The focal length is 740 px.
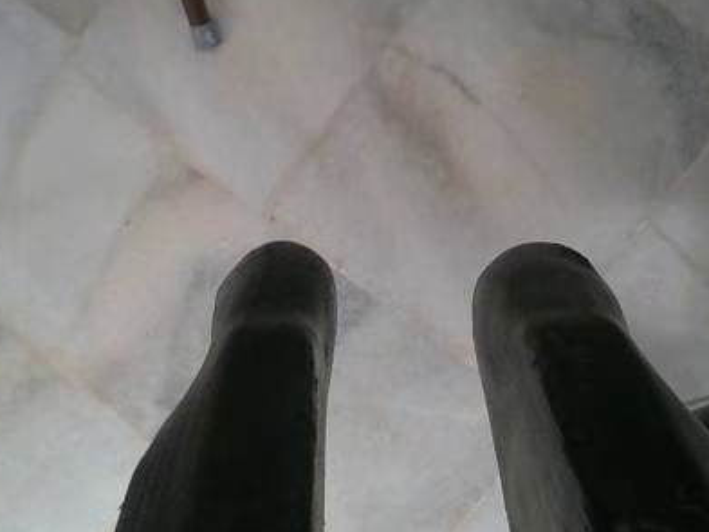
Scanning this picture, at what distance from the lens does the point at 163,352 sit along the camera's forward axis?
28.52 inches

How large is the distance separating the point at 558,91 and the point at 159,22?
0.381 metres

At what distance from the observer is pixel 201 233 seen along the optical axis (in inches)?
28.18

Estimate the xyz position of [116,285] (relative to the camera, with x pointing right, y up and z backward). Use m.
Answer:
(-0.231, -0.019, -0.735)

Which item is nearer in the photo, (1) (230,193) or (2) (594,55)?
(2) (594,55)

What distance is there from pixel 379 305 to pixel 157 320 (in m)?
0.216

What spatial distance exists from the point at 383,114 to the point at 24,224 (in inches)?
14.89

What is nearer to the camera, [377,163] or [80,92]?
[377,163]

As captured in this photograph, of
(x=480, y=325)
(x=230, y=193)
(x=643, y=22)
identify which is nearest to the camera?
(x=480, y=325)

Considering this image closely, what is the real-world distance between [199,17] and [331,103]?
14.2 cm

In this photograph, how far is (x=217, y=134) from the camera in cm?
71.2

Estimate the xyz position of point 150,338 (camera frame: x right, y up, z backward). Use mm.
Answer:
(-195, -69, -727)

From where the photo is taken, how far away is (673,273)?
62.9 centimetres

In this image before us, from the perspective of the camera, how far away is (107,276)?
2.419 feet

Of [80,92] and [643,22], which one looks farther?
[80,92]

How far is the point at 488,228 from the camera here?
659mm

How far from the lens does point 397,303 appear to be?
26.61 inches

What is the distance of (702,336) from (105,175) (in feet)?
1.840

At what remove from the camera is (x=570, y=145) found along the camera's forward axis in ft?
2.113

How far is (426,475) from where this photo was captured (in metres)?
0.670

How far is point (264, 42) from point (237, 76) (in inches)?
1.60

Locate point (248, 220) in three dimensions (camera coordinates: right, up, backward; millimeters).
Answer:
(-99, 42, -705)

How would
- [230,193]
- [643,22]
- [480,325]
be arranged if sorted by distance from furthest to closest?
[230,193]
[643,22]
[480,325]
